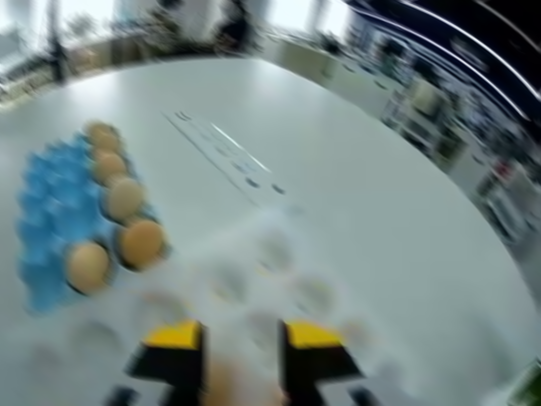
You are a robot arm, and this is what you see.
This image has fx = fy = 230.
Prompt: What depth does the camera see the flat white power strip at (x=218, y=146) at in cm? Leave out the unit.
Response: 33.2

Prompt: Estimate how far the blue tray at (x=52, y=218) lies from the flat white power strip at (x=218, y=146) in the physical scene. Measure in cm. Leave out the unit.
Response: 24.4

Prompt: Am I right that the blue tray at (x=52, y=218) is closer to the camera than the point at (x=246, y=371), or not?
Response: Nope.

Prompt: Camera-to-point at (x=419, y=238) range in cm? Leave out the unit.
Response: 31.6

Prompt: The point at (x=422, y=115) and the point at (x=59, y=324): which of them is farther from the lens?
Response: point at (x=422, y=115)

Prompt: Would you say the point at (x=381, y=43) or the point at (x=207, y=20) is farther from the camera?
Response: point at (x=381, y=43)

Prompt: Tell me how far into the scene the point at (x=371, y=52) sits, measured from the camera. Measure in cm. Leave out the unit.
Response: 432.8

